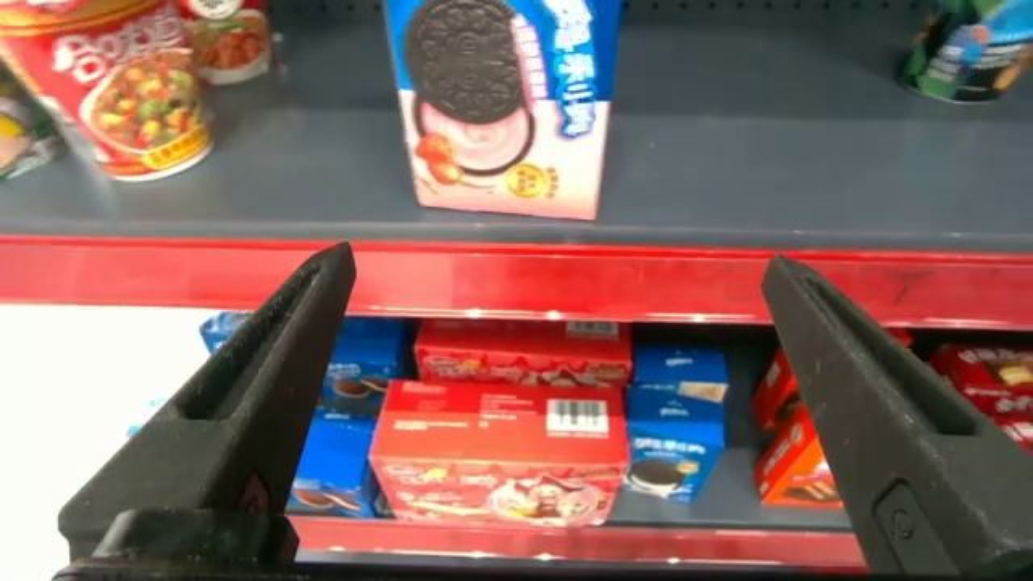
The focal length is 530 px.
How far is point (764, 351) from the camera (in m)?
0.729
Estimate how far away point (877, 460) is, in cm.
8.4
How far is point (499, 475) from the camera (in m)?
0.496
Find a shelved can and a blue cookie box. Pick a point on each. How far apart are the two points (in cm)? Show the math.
Shelved can: pixel (99, 55), depth ≈ 26.7 cm
Blue cookie box: pixel (675, 422), depth ≈ 53.3 cm
Gap across the image ≈ 45.0 cm
Depth gap = 53.3 - 26.7 = 26.6 cm
Straight-line distance = sqrt(gap across the image^2 + depth gap^2) = sqrt(45.0^2 + 26.6^2) = 52.3 cm
